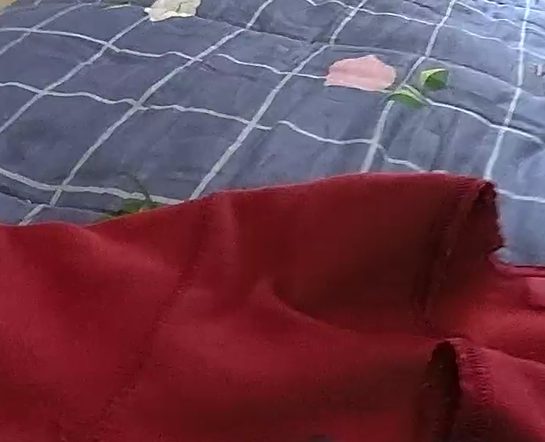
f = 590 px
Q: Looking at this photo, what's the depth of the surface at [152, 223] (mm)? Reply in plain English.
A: Roughly 237 millimetres from the viewpoint.
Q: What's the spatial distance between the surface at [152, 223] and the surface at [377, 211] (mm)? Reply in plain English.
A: Looks like 93 millimetres.
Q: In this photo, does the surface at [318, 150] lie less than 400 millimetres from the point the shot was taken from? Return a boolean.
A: True
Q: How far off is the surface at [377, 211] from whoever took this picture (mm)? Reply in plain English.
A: That's 203 millimetres.
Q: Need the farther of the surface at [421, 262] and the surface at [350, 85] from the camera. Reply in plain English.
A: I think the surface at [350, 85].
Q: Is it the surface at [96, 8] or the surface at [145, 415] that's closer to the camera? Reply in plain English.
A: The surface at [145, 415] is closer to the camera.
